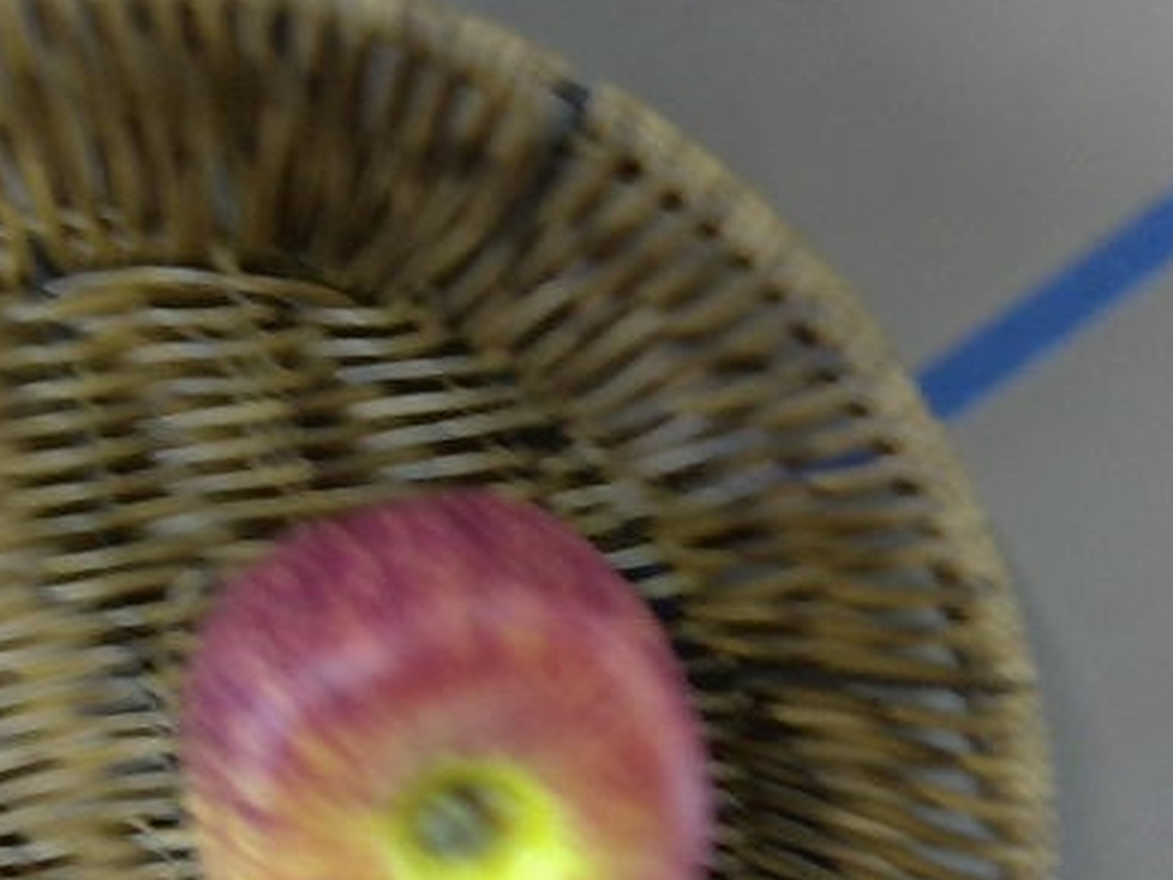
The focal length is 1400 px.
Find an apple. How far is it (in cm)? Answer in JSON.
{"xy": [453, 806], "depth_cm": 16.2}
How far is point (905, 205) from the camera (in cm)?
22.2
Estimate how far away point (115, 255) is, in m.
0.213
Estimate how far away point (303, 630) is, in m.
0.163
